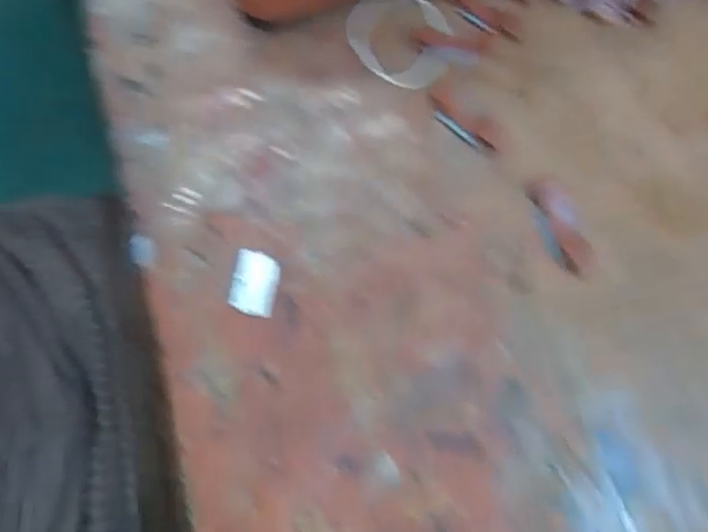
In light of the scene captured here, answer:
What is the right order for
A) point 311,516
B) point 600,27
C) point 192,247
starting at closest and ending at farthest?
point 311,516, point 192,247, point 600,27

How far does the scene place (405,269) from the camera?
430mm

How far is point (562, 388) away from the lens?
401 mm

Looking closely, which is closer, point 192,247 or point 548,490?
point 548,490

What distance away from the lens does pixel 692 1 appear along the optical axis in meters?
0.493

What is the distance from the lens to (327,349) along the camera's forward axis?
0.410 metres

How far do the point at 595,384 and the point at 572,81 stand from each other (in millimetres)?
233

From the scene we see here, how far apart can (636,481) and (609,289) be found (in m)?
0.119

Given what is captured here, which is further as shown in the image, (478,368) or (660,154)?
(660,154)

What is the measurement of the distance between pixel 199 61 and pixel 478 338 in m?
0.302

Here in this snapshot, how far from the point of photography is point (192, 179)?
0.445 metres

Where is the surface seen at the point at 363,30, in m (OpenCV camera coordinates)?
(0.007, -0.190, 0.482)

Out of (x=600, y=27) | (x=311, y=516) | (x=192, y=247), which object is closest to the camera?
(x=311, y=516)

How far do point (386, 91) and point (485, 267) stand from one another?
0.518 feet

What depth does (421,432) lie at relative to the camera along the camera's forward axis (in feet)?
1.290

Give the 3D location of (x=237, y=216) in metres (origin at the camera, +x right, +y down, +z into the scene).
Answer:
(-0.083, -0.037, 0.439)

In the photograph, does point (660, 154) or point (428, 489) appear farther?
point (660, 154)

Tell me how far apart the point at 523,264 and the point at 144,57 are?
1.100 ft

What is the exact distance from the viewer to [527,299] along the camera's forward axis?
420 mm

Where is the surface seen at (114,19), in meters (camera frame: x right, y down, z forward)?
(-0.200, -0.206, 0.497)

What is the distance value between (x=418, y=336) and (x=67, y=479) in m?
0.259

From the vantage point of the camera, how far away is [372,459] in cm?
39.0

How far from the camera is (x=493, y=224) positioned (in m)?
0.440
